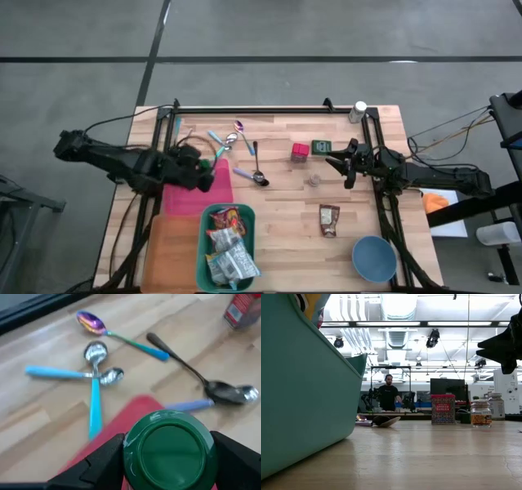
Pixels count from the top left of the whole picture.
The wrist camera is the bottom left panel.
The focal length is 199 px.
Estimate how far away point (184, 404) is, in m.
0.308
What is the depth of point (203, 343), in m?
0.366
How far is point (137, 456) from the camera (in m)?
0.088
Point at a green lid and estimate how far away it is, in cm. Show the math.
Position in the image: (170, 454)
Opposite edges: (123, 459), (216, 459)
Apparent span = 216 − 123 = 93 px
True span ≈ 4.2 cm
Depth = focal length × true span / apparent span = 199 × 4.2 / 93 = 9.0 cm
